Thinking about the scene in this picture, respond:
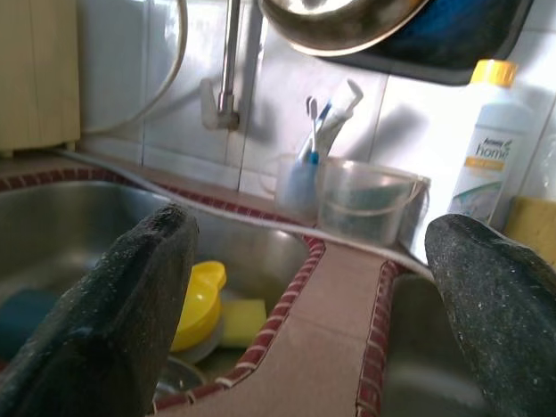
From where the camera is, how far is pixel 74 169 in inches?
21.51

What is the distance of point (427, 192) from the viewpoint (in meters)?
0.417

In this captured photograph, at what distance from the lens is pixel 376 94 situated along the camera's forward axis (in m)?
0.485

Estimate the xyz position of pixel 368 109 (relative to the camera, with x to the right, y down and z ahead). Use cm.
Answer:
(12.5, -13.8, 49.2)

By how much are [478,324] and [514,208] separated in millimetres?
447

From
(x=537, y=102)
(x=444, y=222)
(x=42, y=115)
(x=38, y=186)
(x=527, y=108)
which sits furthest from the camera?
(x=42, y=115)

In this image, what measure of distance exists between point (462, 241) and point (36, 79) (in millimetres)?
633

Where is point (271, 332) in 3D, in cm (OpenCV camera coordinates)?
(-0.5, 9.1, 26.2)

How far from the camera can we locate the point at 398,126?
0.486 metres

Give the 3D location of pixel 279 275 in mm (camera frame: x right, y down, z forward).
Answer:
(1, 89, 475)

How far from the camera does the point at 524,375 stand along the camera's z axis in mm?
63

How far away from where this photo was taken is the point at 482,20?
1.269ft

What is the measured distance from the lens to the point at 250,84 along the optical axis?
21.10 inches

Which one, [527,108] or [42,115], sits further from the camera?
[42,115]

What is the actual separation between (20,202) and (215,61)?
33.9 centimetres

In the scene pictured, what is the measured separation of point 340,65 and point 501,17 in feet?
0.624

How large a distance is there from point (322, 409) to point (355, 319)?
9.9 centimetres

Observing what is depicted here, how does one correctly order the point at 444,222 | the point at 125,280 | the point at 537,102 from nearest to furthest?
1. the point at 125,280
2. the point at 444,222
3. the point at 537,102

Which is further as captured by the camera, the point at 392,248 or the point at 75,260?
the point at 75,260

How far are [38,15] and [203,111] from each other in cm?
28.6

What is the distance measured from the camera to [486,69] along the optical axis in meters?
0.379

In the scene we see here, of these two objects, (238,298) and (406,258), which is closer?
(406,258)

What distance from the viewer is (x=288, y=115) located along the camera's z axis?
1.737ft
